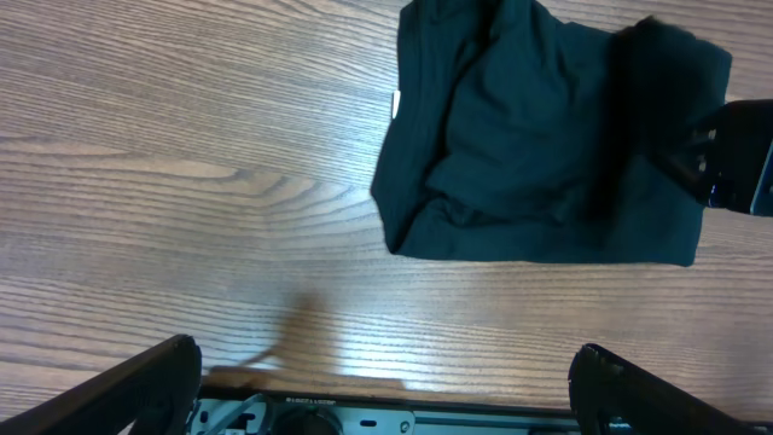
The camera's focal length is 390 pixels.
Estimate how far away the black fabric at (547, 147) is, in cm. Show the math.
Real size ≈ 22.7 cm
Endpoints: (531, 259), (566, 24)
Size in pixels = sqrt((566 - 531)^2 + (259 - 24)^2) = 238 px
Distance = focal length * real size / size in pixels = 390 * 22.7 / 238 = 37.2 cm
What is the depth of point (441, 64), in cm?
36.3
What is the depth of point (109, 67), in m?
0.325
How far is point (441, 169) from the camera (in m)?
0.346
